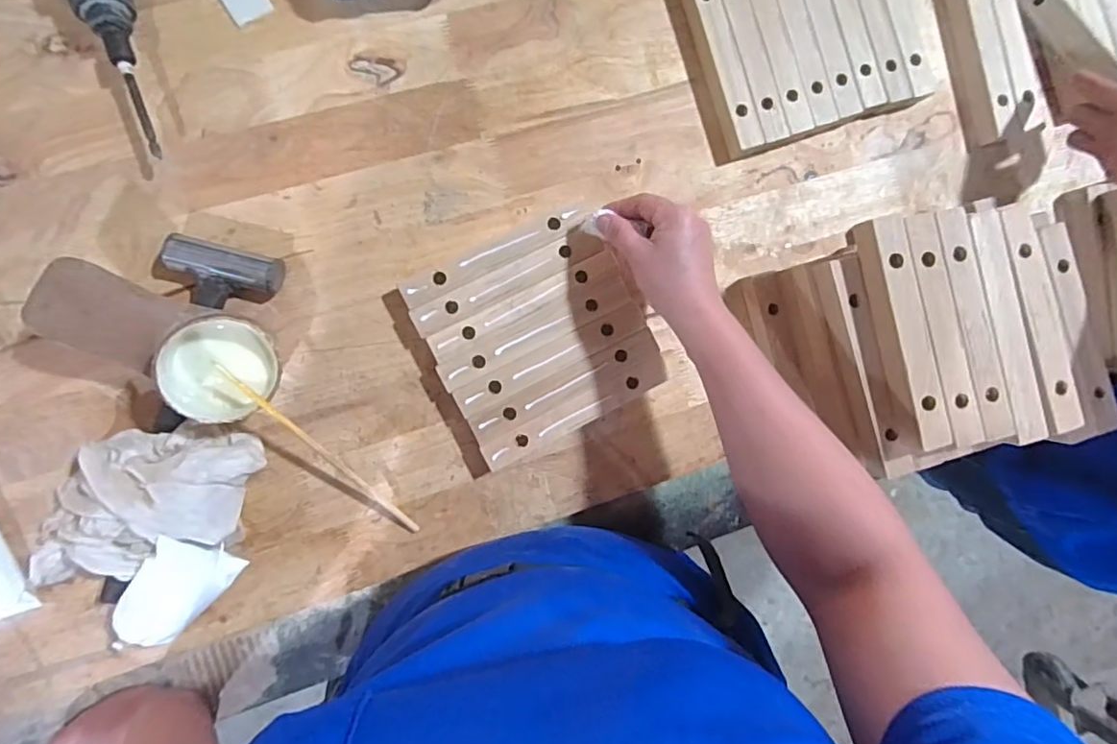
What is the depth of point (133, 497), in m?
0.410
